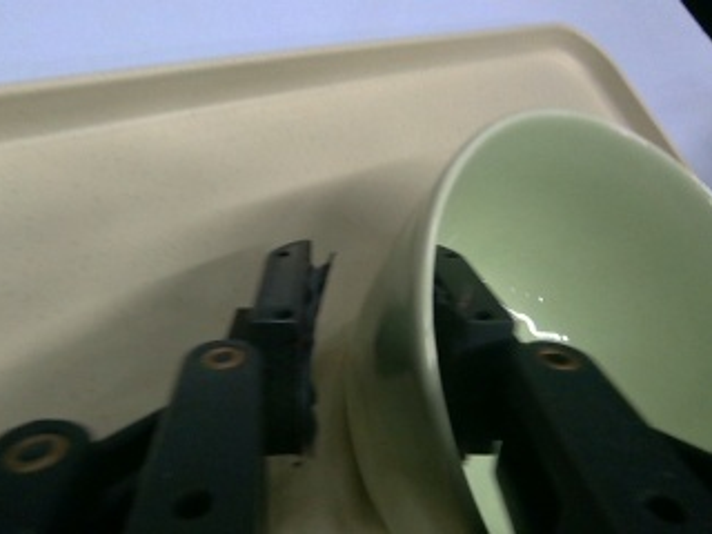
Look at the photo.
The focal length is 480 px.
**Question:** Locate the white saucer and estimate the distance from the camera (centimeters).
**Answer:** I can't find the white saucer in this picture.

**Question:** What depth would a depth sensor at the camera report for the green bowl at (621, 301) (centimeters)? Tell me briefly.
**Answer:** Looks like 15.2 cm.

